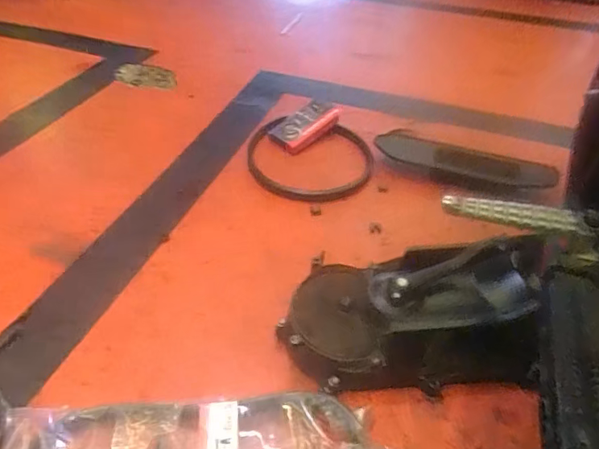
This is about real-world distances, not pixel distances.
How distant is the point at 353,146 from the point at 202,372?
53.5cm

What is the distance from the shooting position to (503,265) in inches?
23.61

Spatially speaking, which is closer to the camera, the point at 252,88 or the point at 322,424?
the point at 322,424

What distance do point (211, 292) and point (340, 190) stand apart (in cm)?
31.4

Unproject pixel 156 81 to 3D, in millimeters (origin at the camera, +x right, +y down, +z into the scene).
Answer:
(-386, -386, 1239)

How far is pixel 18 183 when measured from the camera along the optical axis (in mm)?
868

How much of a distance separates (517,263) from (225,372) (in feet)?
1.314

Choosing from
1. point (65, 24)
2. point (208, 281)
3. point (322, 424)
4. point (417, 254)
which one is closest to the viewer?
point (322, 424)

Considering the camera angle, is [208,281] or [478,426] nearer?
[478,426]

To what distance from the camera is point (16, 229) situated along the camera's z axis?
758 millimetres

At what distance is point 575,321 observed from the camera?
0.319 metres

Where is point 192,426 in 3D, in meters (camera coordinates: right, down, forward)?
(-0.113, 0.213, 0.484)

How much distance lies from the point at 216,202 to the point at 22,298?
32.3 centimetres

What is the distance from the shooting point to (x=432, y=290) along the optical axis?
0.564 m

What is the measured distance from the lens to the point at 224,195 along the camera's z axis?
811 mm

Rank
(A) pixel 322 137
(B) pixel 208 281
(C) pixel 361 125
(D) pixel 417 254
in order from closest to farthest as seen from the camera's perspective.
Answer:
(D) pixel 417 254 → (B) pixel 208 281 → (A) pixel 322 137 → (C) pixel 361 125

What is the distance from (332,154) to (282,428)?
0.548 metres

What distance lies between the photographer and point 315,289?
22.58 inches

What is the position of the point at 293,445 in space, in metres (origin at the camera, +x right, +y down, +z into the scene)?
(-0.007, 0.238, 0.495)

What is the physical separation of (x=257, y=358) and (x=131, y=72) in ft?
3.152

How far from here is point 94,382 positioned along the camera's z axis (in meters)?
0.549

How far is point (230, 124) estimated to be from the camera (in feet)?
3.452
